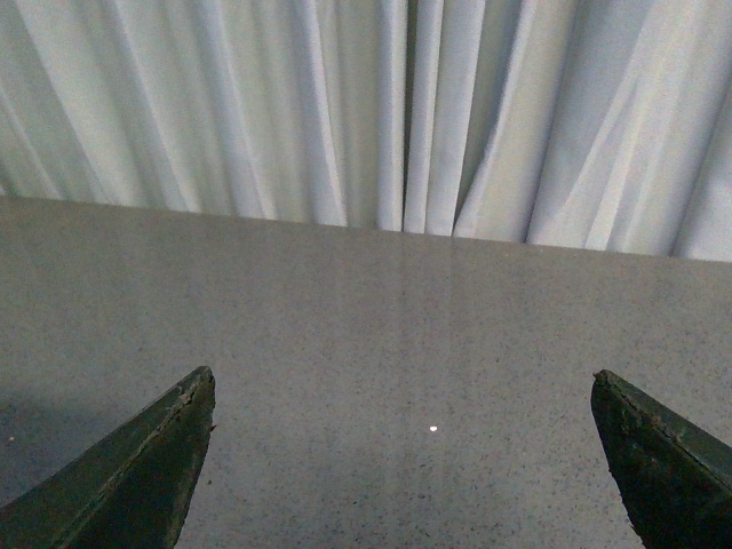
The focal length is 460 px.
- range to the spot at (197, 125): 28 inches
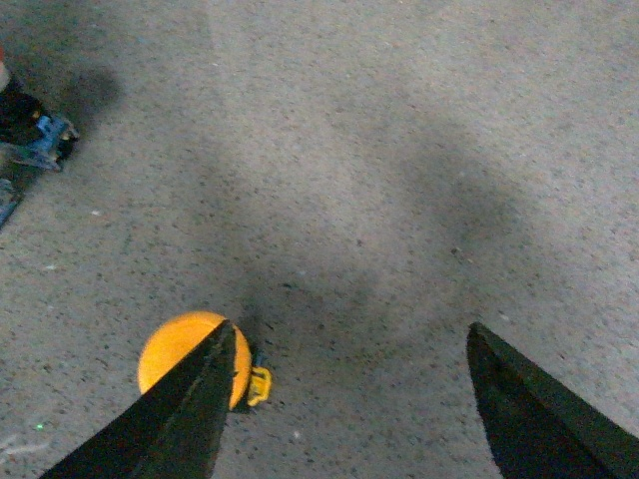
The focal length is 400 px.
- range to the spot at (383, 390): 8 inches
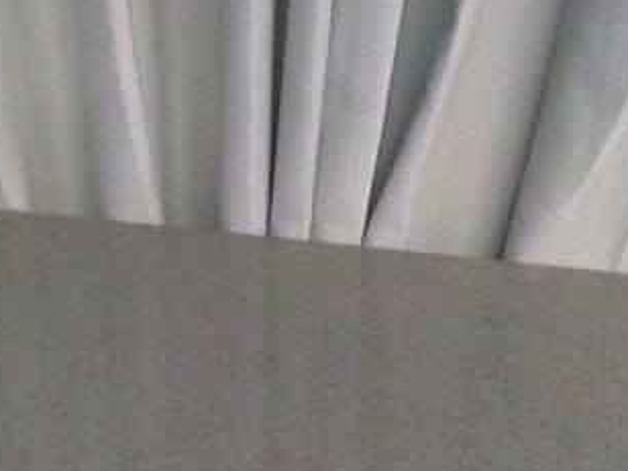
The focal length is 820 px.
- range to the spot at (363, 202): 24 inches
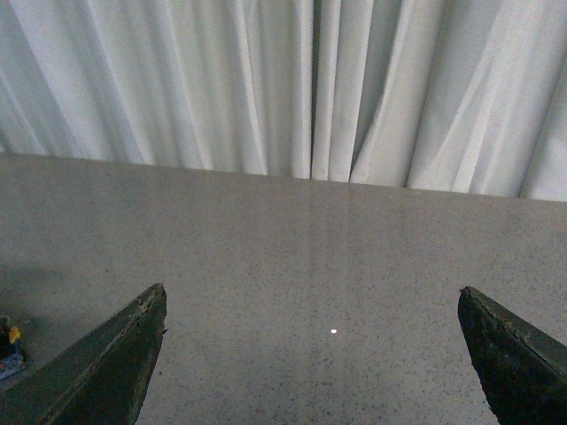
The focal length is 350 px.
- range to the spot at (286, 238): 21 inches
